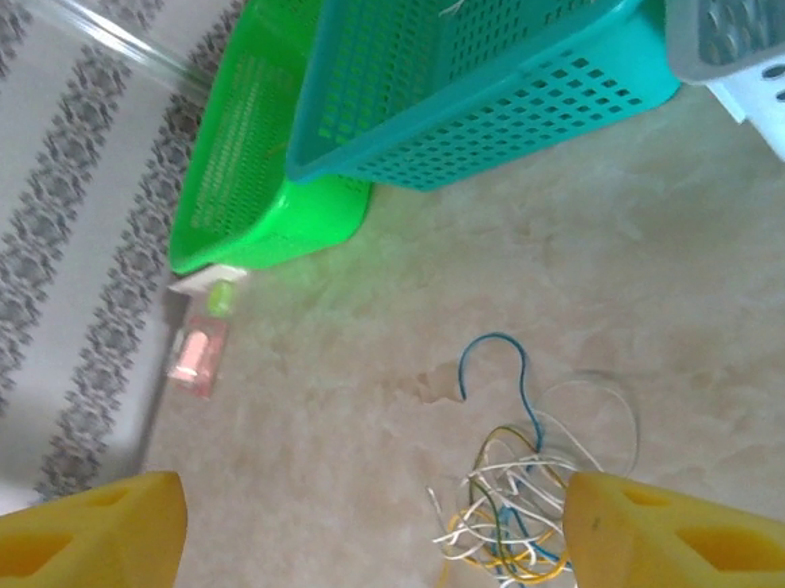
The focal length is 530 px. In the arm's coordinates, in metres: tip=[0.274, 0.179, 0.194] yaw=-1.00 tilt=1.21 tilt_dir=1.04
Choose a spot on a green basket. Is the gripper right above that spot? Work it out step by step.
Green basket: at (274, 215)
Where the gripper would land: (751, 555)
Error right in the picture ≈ -0.207 m
Error up in the picture ≈ 0.240 m
Picture right, in the arm's axes = (cos(yaw), sin(yaw)) = (cos(-1.00), sin(-1.00)) = (0.540, -0.841)
Picture up, in the arm's axes = (-sin(yaw), cos(yaw)) = (0.841, 0.540)
Move = error right × picture right + error up × picture up = -0.207 × (0.540, -0.841) + 0.240 × (0.841, 0.540) = (0.090, 0.304) m
Target = tip + move = (0.274, 0.179) + (0.090, 0.304) = (0.364, 0.483) m
Length of the move = √(0.090² + 0.304²) = 0.317 m
Lined up (within 0.02 m)? 0.317 ≥ 0.02, so no
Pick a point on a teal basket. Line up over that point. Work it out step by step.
Teal basket: at (416, 86)
Where the gripper would land: (751, 555)
Error right in the picture ≈ -0.117 m
Error up in the picture ≈ 0.354 m
Picture right, in the arm's axes = (cos(yaw), sin(yaw)) = (cos(-1.00), sin(-1.00)) = (0.540, -0.841)
Picture up, in the arm's axes = (-sin(yaw), cos(yaw)) = (0.841, 0.540)
Move = error right × picture right + error up × picture up = -0.117 × (0.540, -0.841) + 0.354 × (0.841, 0.540) = (0.235, 0.290) m
Target = tip + move = (0.274, 0.179) + (0.235, 0.290) = (0.509, 0.469) m
Length of the move = √(0.235² + 0.290²) = 0.373 m
Already lined up (within 0.02 m)? 0.373 ≥ 0.02, so no
